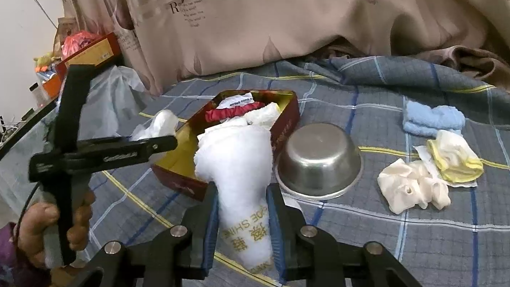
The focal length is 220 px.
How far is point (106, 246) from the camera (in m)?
0.063
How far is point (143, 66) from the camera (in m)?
0.769
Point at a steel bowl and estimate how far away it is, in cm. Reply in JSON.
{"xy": [319, 165], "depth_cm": 24.8}
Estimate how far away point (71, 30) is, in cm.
94.0
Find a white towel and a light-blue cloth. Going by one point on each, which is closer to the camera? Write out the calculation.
White towel: at (234, 157), depth ≈ 11.5 cm
Light-blue cloth: at (423, 121), depth ≈ 25.4 cm
Depths: 11.5 < 25.4
Answer: white towel
